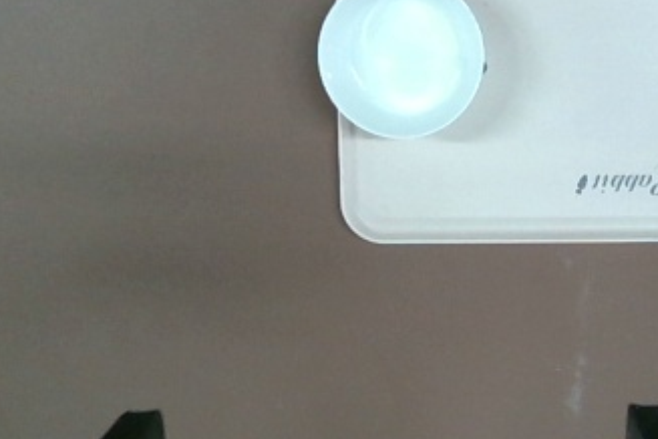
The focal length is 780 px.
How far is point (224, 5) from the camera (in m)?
0.61
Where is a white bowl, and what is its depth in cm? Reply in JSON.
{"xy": [399, 43], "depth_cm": 59.0}
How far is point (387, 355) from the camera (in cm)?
65.1
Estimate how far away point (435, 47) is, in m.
0.59
